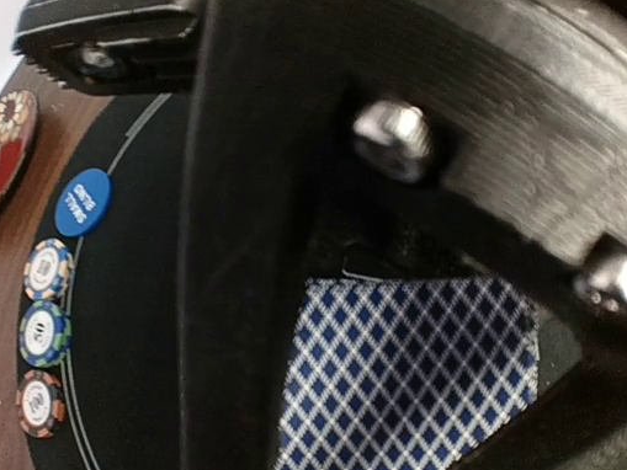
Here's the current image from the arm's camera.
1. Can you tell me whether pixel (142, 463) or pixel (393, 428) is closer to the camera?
pixel (393, 428)
